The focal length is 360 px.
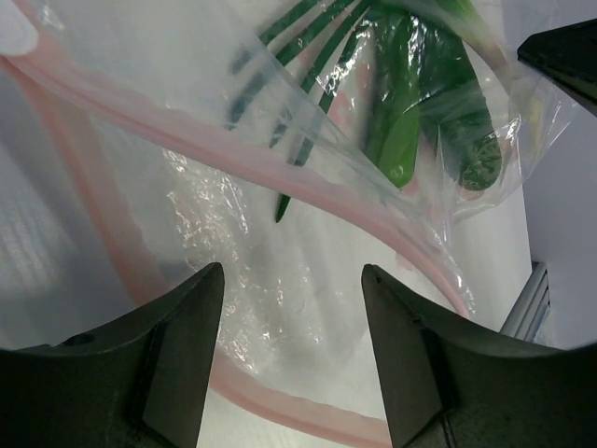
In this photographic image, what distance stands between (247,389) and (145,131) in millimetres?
122

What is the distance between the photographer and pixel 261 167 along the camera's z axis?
17.8cm

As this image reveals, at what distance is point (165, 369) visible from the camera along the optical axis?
0.084 meters

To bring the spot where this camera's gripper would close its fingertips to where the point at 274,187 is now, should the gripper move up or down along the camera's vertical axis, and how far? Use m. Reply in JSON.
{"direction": "up", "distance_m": 0.040}

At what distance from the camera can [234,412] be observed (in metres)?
0.166

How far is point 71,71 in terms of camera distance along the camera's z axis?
0.404ft

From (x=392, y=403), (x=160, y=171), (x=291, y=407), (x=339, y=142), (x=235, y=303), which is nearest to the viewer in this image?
(x=392, y=403)

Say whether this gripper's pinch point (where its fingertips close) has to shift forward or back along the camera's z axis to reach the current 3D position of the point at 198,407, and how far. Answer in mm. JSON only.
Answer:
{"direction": "back", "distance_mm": 37}

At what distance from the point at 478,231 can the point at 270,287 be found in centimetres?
29.4

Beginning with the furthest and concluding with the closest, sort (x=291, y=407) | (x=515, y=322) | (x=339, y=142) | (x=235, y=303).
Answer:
(x=515, y=322)
(x=339, y=142)
(x=291, y=407)
(x=235, y=303)

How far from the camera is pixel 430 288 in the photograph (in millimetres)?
308

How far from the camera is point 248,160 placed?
173mm

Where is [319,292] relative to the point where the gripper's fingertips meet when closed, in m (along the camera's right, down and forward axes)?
(0.013, 0.018, 0.058)

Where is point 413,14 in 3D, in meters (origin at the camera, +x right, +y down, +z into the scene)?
(0.074, -0.138, 0.233)

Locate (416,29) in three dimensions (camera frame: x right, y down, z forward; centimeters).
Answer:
(7.6, -13.0, 23.6)

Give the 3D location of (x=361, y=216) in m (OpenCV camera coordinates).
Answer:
(0.039, -0.007, 0.233)

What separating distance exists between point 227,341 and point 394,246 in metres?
0.147

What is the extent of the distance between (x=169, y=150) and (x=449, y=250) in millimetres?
267

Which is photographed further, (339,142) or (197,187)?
(339,142)

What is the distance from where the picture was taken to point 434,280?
311 millimetres

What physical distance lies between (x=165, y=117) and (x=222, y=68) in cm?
3.9

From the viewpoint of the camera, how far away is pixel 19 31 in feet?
0.373

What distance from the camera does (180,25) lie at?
15.2 centimetres

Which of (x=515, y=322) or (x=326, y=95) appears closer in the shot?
(x=326, y=95)

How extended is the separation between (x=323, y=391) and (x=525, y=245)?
1.474 ft

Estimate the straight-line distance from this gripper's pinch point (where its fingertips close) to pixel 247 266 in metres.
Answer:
0.031
